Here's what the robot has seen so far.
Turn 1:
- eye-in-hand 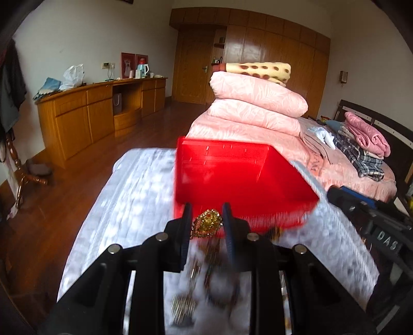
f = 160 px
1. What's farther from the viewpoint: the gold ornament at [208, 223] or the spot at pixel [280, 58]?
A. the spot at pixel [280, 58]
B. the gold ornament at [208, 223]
A. the spot at pixel [280, 58]
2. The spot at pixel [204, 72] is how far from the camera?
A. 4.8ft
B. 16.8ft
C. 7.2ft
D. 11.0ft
D. 11.0ft
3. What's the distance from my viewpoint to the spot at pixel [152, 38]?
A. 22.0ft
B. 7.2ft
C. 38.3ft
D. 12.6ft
B. 7.2ft
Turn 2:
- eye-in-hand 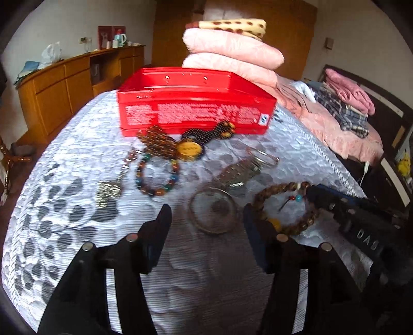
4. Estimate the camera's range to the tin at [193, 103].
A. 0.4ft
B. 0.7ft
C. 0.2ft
B. 0.7ft
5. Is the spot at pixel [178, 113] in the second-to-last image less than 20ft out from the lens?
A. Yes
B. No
A. Yes
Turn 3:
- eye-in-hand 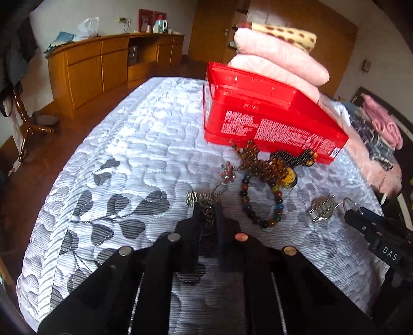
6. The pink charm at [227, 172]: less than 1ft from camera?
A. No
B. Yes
B. Yes
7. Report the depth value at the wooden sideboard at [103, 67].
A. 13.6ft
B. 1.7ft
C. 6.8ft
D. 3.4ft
D. 3.4ft
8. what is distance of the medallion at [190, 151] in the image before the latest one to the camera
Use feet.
0.6ft
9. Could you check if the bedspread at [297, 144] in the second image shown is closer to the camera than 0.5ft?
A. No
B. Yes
A. No
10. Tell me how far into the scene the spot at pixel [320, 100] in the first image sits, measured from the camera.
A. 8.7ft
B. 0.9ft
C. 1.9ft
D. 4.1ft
A. 8.7ft
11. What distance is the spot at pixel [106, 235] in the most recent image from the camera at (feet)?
0.3ft
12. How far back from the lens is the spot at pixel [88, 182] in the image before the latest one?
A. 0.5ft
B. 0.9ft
A. 0.5ft
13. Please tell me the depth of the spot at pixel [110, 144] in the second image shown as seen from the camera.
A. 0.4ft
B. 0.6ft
B. 0.6ft
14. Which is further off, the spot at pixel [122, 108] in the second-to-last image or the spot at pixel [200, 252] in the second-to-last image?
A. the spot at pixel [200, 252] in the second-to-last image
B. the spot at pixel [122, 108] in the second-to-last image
B. the spot at pixel [122, 108] in the second-to-last image
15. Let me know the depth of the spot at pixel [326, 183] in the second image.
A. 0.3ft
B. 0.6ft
B. 0.6ft
